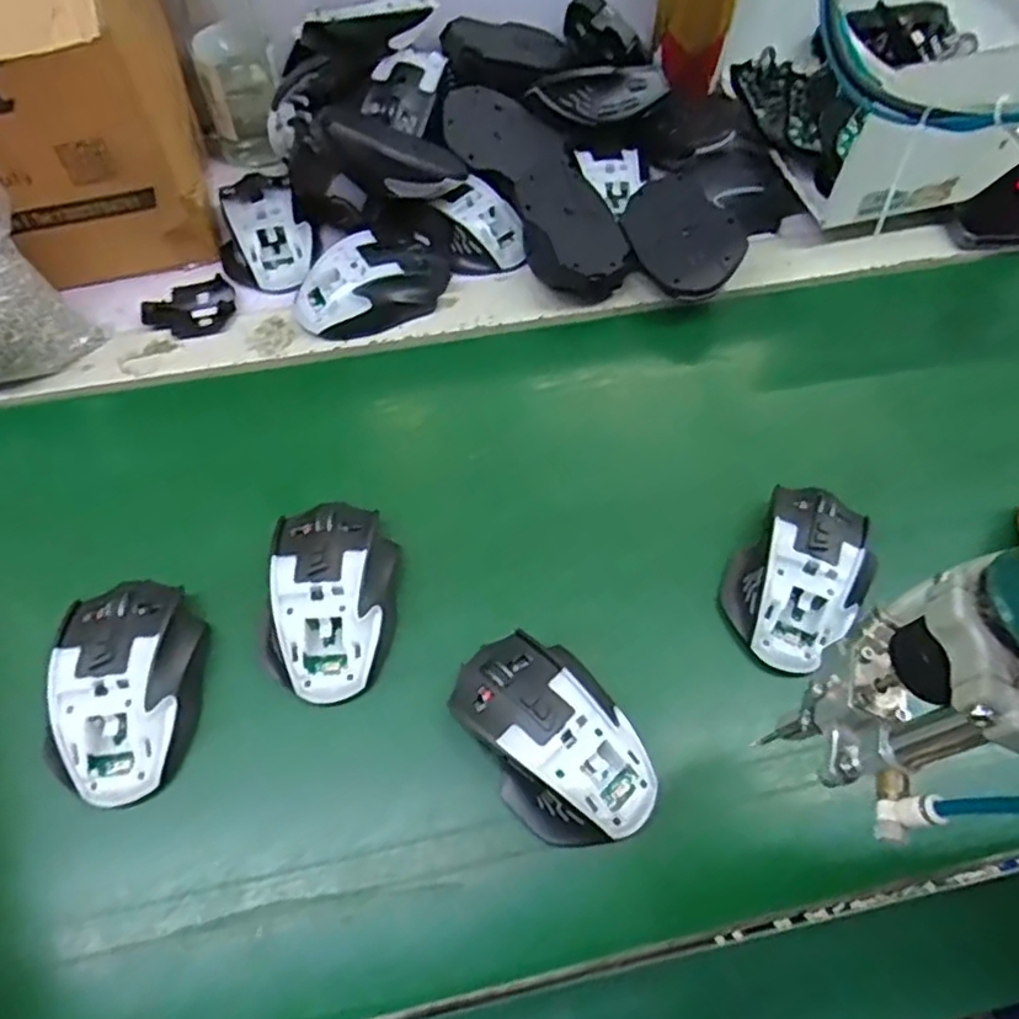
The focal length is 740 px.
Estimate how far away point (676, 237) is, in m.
0.532
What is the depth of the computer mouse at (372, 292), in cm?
53.8
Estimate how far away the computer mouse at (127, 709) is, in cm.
39.0
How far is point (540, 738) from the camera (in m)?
0.360
